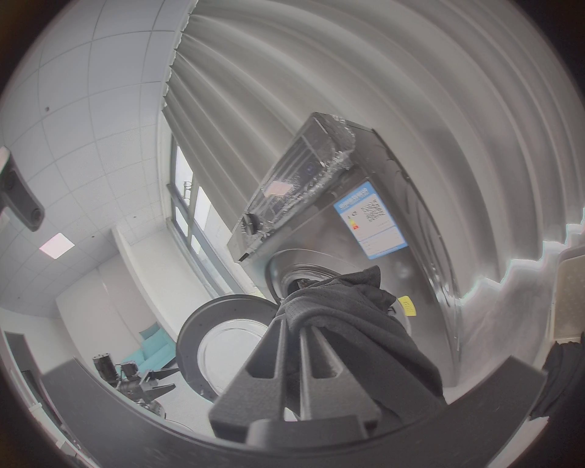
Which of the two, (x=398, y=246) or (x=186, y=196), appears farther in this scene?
(x=186, y=196)

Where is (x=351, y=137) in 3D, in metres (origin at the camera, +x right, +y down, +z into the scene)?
(0.082, -0.137, 0.196)

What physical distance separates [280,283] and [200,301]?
3.665m

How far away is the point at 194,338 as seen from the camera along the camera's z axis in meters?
0.407

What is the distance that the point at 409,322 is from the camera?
24.6 centimetres

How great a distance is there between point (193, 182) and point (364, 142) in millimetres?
2342

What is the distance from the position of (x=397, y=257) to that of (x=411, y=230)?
0.150 ft

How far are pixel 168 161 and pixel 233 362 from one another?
116.71 inches

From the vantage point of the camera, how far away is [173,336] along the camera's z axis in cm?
213.1

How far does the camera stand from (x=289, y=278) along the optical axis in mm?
442

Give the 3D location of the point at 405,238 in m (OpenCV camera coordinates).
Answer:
(0.158, 0.007, 0.195)

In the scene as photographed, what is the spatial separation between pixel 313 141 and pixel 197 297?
4.014 metres

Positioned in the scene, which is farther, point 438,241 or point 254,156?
point 254,156

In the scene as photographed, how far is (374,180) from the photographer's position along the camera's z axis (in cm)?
19.4

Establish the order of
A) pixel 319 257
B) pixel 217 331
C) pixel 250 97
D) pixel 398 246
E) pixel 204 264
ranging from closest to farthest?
pixel 398 246 → pixel 319 257 → pixel 217 331 → pixel 250 97 → pixel 204 264

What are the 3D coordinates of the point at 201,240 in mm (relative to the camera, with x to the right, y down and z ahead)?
(-1602, 127, 2546)

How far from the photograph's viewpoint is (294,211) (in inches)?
11.52

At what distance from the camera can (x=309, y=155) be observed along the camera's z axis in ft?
0.735

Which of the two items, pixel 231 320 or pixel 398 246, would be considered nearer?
pixel 398 246

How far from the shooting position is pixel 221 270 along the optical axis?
260.0 centimetres

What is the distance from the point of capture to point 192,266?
330.9cm

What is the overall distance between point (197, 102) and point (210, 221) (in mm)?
1675

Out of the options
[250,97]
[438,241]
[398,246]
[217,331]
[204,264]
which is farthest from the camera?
[204,264]
